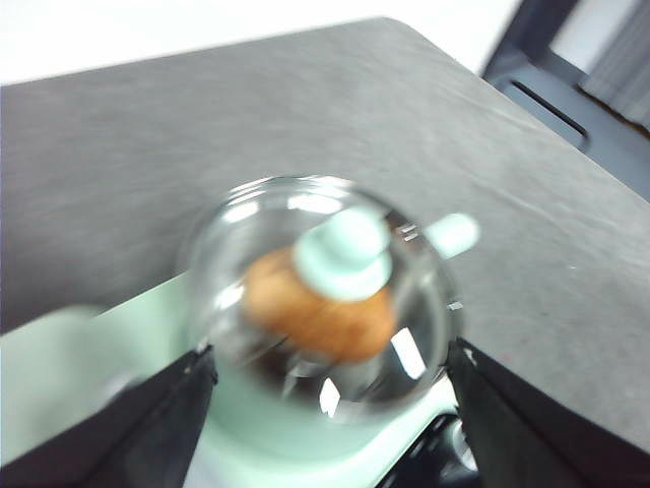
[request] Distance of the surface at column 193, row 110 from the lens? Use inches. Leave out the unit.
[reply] 20.9
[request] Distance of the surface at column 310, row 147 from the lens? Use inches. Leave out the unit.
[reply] 21.9
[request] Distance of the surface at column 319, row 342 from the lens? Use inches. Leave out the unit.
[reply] 9.7
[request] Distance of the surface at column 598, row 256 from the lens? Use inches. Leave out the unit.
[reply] 23.5
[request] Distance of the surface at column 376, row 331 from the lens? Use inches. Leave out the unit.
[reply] 10.2
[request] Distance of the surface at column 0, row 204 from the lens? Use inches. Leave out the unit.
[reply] 15.1
